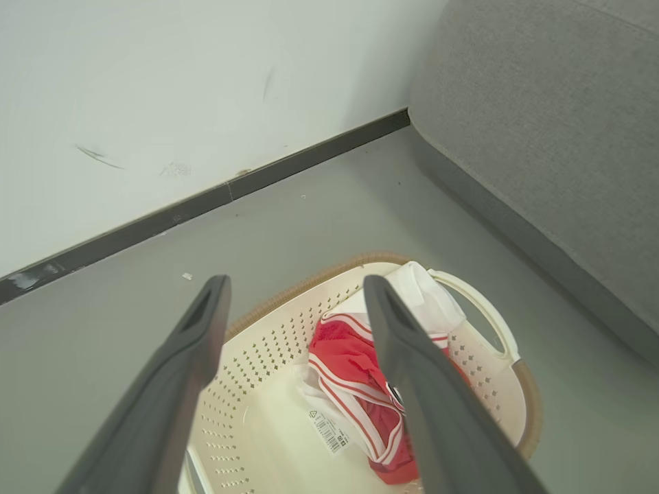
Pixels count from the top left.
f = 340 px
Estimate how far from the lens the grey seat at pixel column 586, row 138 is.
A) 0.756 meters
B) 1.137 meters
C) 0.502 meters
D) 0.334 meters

D

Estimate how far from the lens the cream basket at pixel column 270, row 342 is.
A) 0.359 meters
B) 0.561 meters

A

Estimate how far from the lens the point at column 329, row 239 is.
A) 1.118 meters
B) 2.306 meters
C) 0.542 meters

C

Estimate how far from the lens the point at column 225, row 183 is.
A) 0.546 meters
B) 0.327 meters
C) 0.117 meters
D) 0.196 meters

A

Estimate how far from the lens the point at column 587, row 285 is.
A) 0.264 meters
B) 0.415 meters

B

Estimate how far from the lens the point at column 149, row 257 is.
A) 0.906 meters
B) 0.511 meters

B

